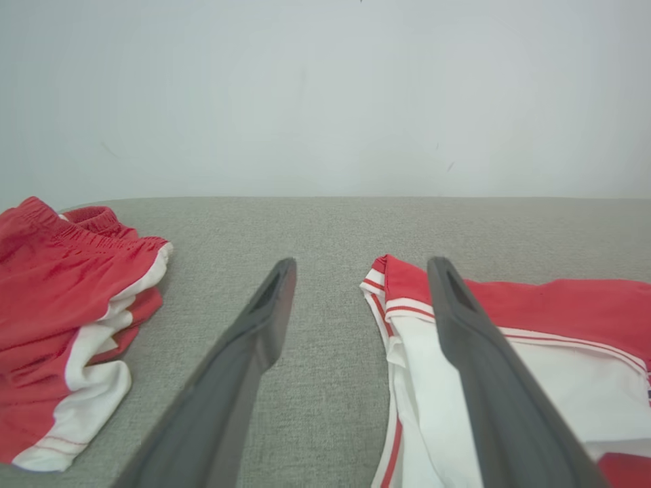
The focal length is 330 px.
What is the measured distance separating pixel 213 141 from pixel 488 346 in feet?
1.909

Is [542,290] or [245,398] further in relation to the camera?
[542,290]

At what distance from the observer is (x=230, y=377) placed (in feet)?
0.228

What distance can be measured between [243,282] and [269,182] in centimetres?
36.0

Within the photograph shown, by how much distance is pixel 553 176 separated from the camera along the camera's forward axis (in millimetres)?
613

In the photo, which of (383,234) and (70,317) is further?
(383,234)

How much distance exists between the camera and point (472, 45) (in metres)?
0.508

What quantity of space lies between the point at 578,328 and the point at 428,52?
1.574 ft

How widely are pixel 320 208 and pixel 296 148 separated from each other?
0.214m

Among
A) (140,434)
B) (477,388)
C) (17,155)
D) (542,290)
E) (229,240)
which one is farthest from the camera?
(17,155)

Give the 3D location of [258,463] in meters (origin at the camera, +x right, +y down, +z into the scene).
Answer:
(-0.034, 0.113, 0.164)

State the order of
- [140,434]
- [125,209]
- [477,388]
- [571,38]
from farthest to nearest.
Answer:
[571,38], [125,209], [140,434], [477,388]

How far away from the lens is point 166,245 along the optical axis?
0.293 meters

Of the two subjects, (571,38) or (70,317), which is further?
(571,38)

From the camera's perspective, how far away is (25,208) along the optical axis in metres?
0.269

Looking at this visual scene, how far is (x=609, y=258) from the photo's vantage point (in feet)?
0.985

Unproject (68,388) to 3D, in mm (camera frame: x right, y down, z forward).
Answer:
(-130, 73, 170)

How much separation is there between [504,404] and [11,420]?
9.58 inches

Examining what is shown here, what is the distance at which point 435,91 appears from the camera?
539 millimetres

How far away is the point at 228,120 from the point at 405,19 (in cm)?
31.7

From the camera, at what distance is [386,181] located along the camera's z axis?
0.612 m

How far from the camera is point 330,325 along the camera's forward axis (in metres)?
0.233

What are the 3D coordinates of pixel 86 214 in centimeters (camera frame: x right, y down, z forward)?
(-23.6, -2.9, 34.1)
